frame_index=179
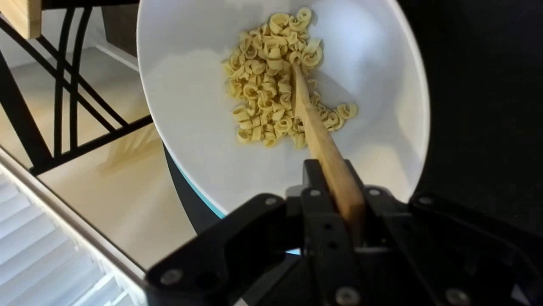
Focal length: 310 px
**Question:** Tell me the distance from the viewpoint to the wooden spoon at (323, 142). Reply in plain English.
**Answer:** I'd say 177 millimetres.

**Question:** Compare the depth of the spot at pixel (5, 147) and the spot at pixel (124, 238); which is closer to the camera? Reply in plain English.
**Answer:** The spot at pixel (124, 238) is nearer.

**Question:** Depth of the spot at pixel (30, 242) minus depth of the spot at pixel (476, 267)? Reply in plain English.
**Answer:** Just about 921 millimetres.

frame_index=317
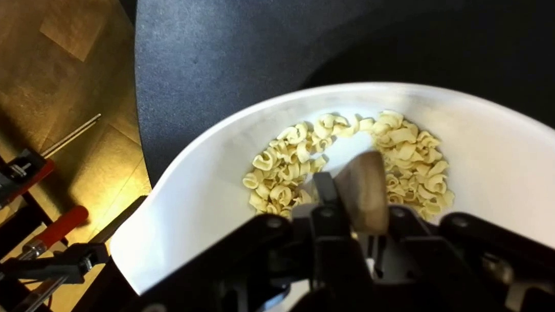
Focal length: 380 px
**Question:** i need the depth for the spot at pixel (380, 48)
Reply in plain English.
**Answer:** Maybe 330 millimetres.

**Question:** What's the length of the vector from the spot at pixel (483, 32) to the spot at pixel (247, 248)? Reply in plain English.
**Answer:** Around 304 millimetres.

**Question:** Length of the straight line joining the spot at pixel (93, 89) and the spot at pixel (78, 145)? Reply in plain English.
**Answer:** I'd say 233 millimetres.

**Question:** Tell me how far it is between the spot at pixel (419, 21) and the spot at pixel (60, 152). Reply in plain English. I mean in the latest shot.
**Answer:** Best guess: 1382 millimetres.

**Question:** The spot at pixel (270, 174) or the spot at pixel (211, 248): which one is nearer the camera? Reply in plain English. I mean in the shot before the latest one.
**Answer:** Closer: the spot at pixel (211, 248)

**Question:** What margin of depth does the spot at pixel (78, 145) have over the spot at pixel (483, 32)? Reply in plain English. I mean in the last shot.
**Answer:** Around 1022 millimetres deeper.

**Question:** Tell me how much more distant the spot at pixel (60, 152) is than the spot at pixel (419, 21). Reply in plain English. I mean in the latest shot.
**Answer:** That's about 1040 millimetres.

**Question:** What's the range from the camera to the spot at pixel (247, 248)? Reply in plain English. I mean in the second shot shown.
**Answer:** The depth is 107 millimetres.

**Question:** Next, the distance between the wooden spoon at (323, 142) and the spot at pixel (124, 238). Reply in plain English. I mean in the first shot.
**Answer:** It's about 1070 millimetres.

